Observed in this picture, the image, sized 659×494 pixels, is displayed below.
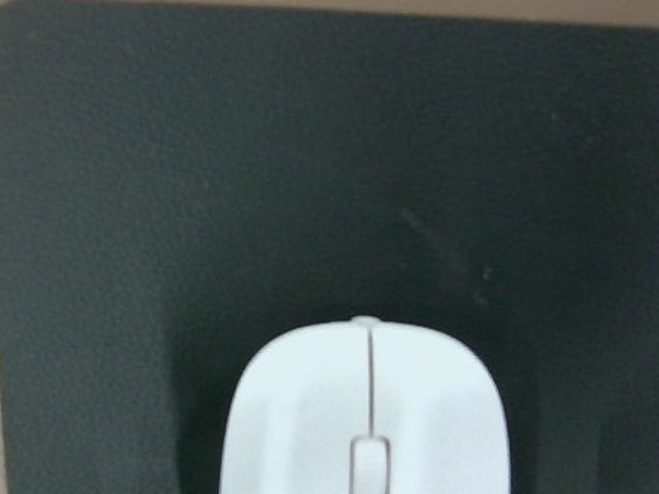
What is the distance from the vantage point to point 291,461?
12.9cm

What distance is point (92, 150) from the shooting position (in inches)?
5.27

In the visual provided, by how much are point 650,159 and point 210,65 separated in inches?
3.51

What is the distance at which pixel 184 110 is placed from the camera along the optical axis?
13.4cm

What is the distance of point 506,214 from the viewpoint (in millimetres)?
143

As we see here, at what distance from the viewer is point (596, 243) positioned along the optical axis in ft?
0.478

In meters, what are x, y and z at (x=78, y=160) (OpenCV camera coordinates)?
(-0.048, -0.017, 0.134)

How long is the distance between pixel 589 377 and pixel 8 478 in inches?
5.04

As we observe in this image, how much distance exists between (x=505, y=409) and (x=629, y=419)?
0.094 ft

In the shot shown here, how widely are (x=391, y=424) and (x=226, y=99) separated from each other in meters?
0.069

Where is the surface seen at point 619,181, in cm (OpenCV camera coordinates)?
(5.9, -1.3, 14.4)

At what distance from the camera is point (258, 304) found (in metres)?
0.143

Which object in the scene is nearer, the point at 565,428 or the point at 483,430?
the point at 483,430

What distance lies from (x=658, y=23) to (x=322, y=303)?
85mm

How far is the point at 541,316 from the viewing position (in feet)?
0.485

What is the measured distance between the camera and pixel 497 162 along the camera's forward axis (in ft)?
0.462

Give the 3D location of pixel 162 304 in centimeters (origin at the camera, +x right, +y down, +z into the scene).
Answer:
(-3.4, 1.2, 14.1)

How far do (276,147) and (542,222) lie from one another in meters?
0.056

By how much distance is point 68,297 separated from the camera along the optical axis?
0.457ft
